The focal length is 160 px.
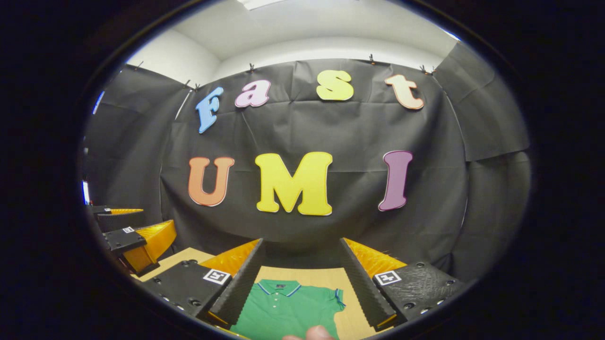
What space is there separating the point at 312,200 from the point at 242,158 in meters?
0.414

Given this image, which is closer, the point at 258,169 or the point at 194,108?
the point at 258,169

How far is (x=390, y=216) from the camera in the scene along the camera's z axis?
0.608 m

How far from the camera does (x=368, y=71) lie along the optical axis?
27.89 inches

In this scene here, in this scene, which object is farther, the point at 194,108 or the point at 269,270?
the point at 194,108

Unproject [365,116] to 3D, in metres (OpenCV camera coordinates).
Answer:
(0.313, -0.327, 0.664)

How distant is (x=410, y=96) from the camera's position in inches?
24.83

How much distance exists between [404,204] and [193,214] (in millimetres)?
1132

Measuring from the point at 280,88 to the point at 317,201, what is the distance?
749mm

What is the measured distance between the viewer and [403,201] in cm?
59.0

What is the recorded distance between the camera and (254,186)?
26.97 inches

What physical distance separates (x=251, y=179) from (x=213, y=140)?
371 millimetres

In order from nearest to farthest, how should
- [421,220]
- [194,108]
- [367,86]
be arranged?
[421,220] < [367,86] < [194,108]

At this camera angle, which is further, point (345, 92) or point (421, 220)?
point (345, 92)

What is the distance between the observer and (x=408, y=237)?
22.52 inches

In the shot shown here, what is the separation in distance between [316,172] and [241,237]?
0.524m

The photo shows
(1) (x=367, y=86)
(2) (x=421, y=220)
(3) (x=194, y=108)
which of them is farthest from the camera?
(3) (x=194, y=108)

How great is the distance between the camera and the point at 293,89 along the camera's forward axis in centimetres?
74.0

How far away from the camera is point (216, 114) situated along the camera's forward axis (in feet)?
2.598

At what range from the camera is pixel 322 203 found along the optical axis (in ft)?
2.086

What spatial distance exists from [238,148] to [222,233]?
0.522m

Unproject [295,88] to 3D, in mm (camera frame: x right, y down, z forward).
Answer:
(-47, -558, 739)

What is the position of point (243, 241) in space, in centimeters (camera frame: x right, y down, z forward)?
(-30.5, 38.5, 65.4)
